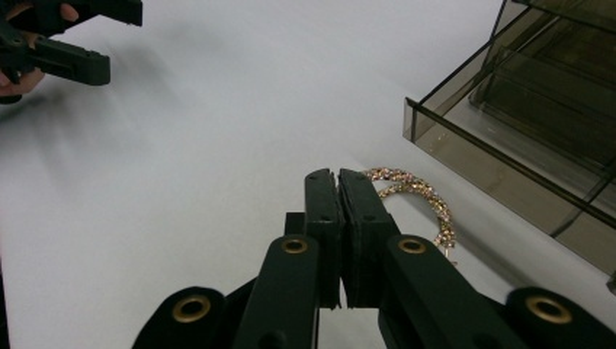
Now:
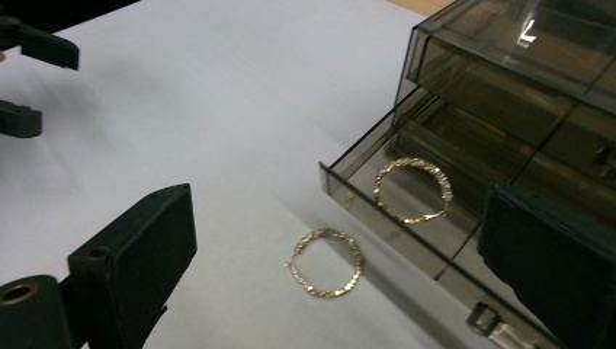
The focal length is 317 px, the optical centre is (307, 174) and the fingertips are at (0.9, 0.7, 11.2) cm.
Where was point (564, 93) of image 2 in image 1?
out of view
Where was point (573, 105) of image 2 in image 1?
out of view
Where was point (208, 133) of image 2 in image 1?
[271, 89]
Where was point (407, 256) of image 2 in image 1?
[515, 208]
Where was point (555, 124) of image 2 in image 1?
out of view
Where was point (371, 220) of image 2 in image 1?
[470, 163]
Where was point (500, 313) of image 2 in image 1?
out of view
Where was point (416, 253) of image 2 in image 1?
[530, 202]
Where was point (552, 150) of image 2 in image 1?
out of view
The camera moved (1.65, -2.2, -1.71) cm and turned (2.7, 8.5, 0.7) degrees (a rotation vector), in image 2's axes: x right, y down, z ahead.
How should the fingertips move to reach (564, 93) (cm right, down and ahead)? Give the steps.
In image 1: out of view, so can't triangulate
Estimated depth ≈ 13.0 cm
Right of the camera ≈ 10.7 cm
Down from the camera ≈ -3.3 cm
Offset = (right, down, depth) − fingertips = (10.7, -3.3, 13.0) − (0.9, 0.7, 11.2) = (9.8, -4.0, 1.8) cm
Would the fingertips close on that exact spot? no
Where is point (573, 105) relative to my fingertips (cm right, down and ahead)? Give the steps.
In image 1: out of view, so can't triangulate
Estimated depth ≈ 13.1 cm
Right of the camera = (x − centre x) × depth / focal length = (573 − 307) × 13.1 / 317 = 11.0 cm
Down from the camera = (y − centre y) × depth / focal length = (105 − 174) × 13.1 / 317 = -2.9 cm
Offset = (right, down, depth) − fingertips = (11.0, -2.9, 13.1) − (0.9, 0.7, 11.2) = (10.1, -3.6, 1.9) cm
Would the fingertips close on that exact spot? no
